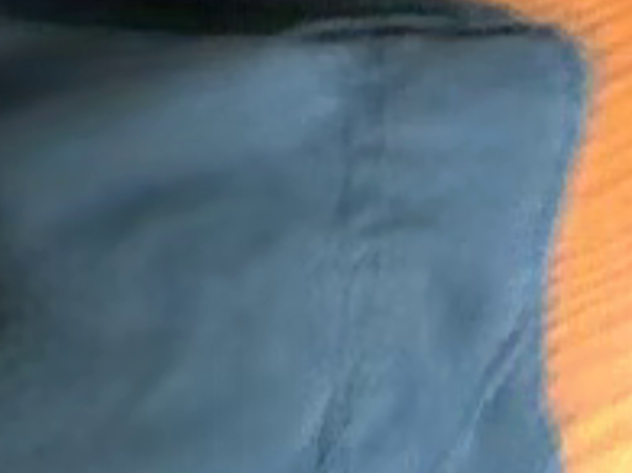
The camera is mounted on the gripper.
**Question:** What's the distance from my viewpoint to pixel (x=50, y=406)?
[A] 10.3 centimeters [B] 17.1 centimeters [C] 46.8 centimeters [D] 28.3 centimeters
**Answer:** [B]

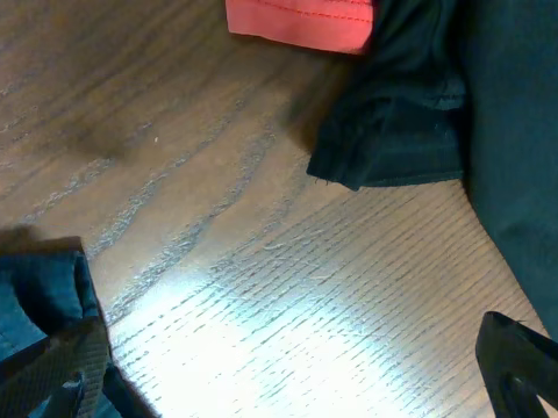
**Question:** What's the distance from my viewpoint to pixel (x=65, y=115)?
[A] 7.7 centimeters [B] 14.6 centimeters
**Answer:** [B]

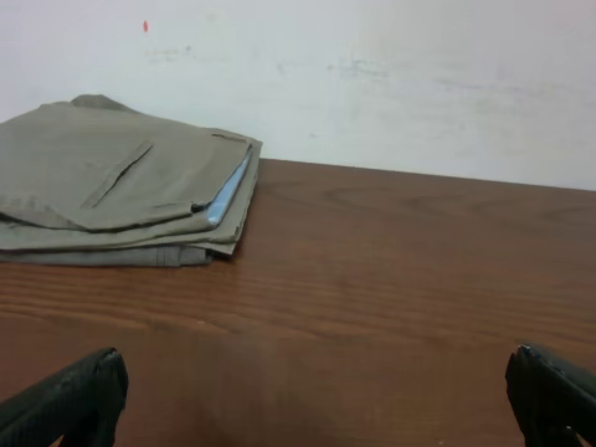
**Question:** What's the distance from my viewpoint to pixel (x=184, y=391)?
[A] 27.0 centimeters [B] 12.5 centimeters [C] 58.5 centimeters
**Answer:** [A]

